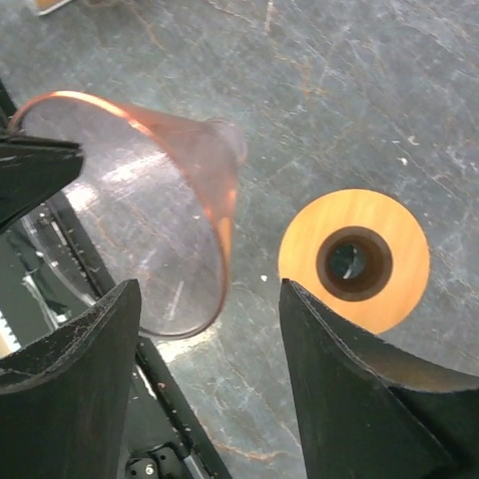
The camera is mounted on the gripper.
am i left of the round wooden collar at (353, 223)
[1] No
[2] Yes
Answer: [2] Yes
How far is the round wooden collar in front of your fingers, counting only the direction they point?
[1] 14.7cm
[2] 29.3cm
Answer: [1] 14.7cm
